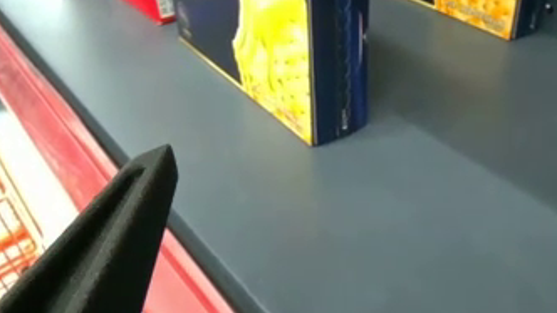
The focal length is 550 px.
Query: Taking 0.1 m as the threshold, is the spot at (x=406, y=205) beyond it from the camera?
Result: Yep
Query: Work out how far the shelf at (x=490, y=283) is from the camera's viewpoint.
Result: 0.190 m
Query: How far back from the lens is the spot at (x=391, y=263)?
Result: 0.202 m
Query: how far away is the spot at (x=388, y=9) from the camera in this shot
Result: 0.385 m
Query: Tell me the distance from the viewpoint to the spot at (x=229, y=99).
Result: 0.302 m
Query: Taking 0.1 m as the threshold, is the spot at (x=218, y=221) beyond it from the camera?
Result: Yep
Query: does the spot at (x=366, y=158) exceed 0.1 m in distance from the camera
Result: Yep
